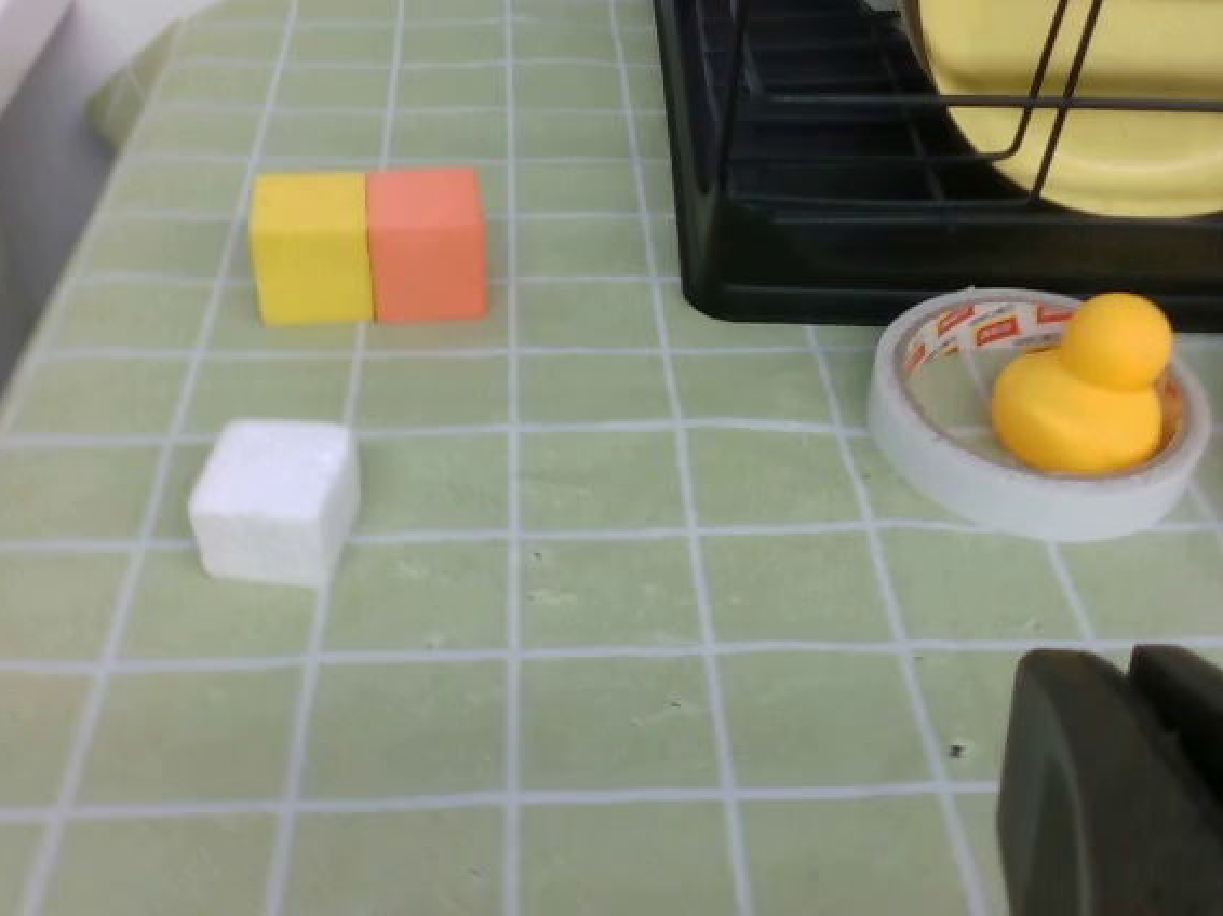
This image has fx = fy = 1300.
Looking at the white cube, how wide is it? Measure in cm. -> 4.1
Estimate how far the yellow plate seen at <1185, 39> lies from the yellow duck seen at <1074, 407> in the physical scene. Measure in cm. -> 13.9
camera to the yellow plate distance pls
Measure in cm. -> 39.6
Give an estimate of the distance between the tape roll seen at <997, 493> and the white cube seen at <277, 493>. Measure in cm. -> 17.2
